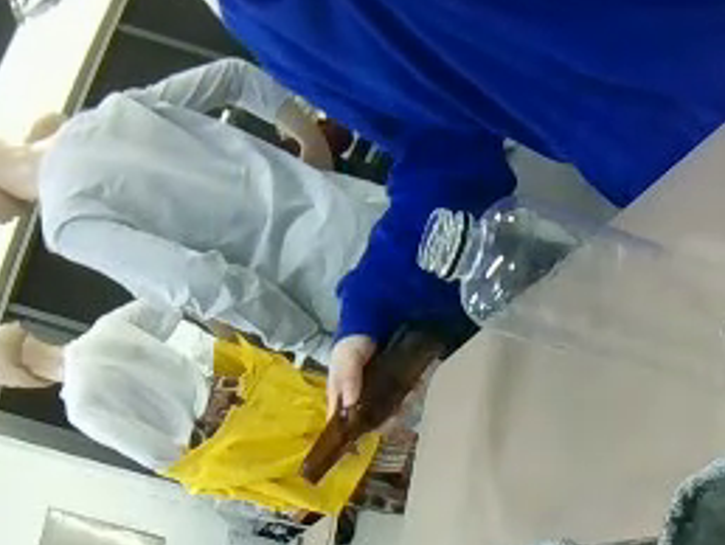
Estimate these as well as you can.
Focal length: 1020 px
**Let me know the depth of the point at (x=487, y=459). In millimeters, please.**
1070 mm.

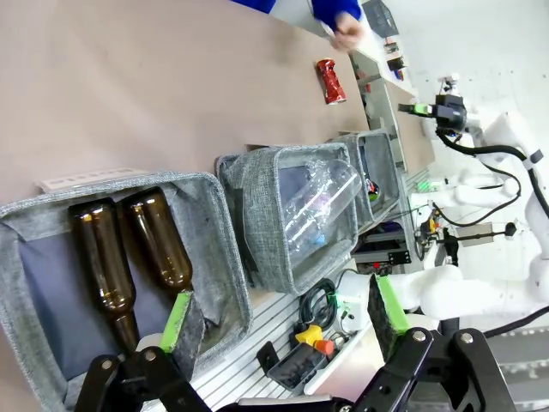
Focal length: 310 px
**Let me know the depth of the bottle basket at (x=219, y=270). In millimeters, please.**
420 mm.

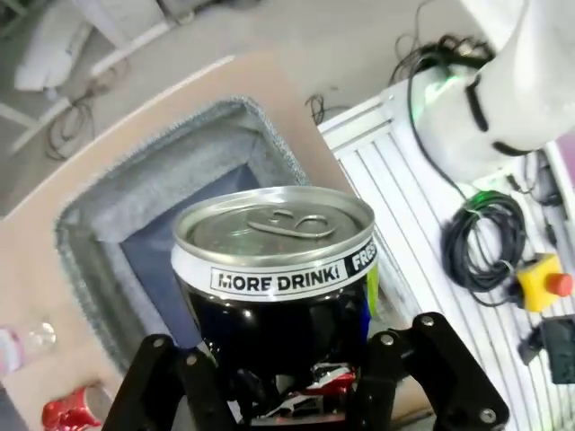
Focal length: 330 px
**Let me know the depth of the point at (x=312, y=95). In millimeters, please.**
1209 mm.

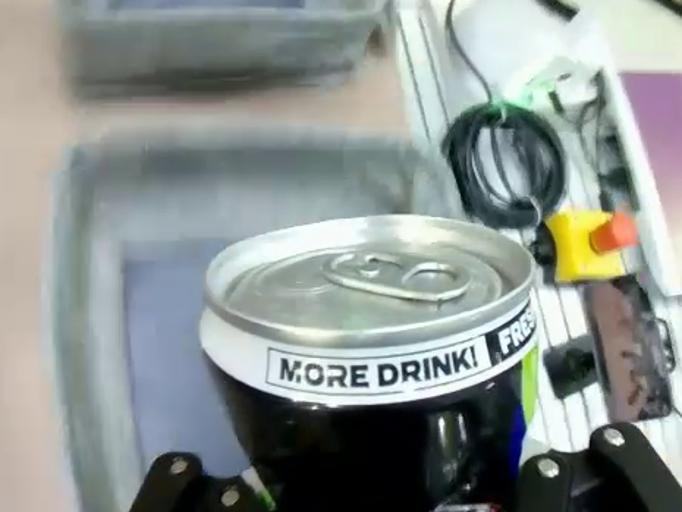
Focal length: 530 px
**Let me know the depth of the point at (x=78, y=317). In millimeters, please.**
247 mm.

